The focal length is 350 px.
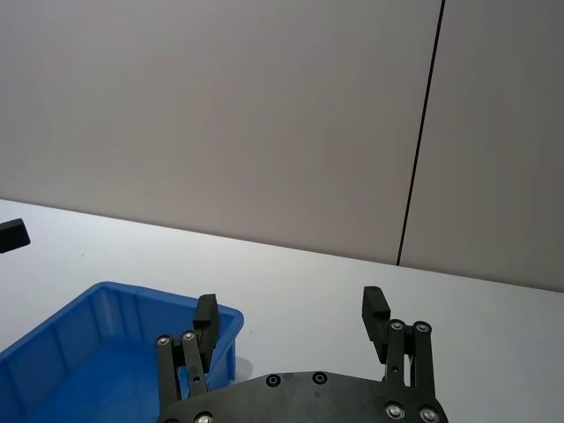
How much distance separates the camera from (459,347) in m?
0.404

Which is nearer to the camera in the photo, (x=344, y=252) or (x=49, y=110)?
(x=344, y=252)

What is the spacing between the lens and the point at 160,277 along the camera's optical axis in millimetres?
523

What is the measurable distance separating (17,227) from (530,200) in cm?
57.2

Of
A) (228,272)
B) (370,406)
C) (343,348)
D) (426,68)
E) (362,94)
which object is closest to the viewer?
(370,406)

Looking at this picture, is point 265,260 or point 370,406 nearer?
point 370,406

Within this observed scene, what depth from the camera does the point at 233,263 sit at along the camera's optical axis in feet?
1.854

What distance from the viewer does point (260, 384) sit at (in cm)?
10.3

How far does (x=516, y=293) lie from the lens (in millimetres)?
501

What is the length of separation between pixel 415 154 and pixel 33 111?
2.342 feet

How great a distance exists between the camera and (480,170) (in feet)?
1.568

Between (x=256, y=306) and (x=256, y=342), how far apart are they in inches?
2.59

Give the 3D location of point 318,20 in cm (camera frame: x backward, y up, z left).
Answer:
(-47.3, 26.3, -5.1)

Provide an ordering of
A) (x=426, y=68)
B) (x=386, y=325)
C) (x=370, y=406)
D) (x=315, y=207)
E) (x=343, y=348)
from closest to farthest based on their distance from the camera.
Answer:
(x=370, y=406)
(x=386, y=325)
(x=343, y=348)
(x=426, y=68)
(x=315, y=207)

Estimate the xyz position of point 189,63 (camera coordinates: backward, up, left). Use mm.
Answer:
(-552, 238, 146)

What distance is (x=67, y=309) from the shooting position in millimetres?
347

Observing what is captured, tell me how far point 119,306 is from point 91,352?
2.25 inches

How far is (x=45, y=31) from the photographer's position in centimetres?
60.3

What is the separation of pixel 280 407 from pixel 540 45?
1.657ft

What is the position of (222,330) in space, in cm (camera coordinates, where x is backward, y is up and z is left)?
(-35.0, -12.0, 5.9)

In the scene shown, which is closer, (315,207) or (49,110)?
(315,207)

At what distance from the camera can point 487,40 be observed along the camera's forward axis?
1.384ft

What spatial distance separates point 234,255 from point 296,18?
37.1 cm
